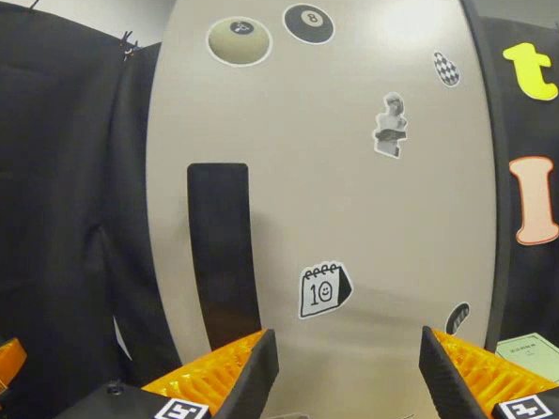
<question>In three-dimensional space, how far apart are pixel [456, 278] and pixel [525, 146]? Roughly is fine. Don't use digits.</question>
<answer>Thirty inches.</answer>
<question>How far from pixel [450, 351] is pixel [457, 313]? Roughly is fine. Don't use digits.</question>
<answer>Eight inches.</answer>
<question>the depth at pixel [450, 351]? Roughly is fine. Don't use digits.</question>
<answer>Four inches.</answer>
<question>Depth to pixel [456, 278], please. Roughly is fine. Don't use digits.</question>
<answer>Ten inches.</answer>
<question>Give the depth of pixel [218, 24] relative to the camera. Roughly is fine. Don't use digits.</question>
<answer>Seven inches.</answer>
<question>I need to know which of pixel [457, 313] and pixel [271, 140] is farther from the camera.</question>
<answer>Pixel [457, 313].</answer>
